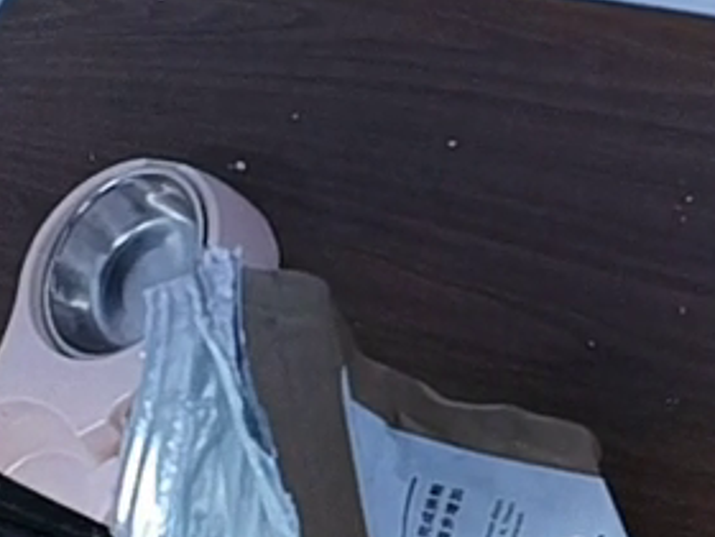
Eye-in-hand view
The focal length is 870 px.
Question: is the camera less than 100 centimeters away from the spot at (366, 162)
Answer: Yes.

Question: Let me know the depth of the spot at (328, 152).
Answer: About 54.0 centimeters.

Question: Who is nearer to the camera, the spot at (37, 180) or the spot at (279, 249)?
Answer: The spot at (279, 249).

